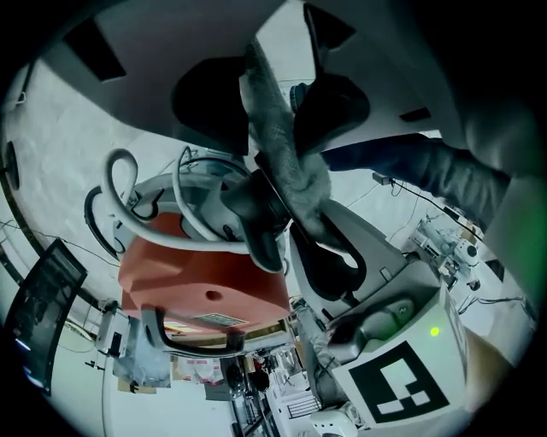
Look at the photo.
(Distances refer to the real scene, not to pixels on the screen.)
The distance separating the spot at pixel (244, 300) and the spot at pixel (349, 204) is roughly 32.5 inches.
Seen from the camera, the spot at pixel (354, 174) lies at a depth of 24.6 inches.
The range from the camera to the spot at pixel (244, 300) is 3.7 inches.
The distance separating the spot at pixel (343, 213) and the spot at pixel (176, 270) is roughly 5.8 inches.
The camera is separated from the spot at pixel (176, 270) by 3.1 inches.
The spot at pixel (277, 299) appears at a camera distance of 4.5 inches.
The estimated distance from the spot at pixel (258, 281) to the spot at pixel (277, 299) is 1.3 inches.
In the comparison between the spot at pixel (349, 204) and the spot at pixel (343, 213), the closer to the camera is the spot at pixel (343, 213).
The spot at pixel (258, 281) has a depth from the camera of 4.1 inches.
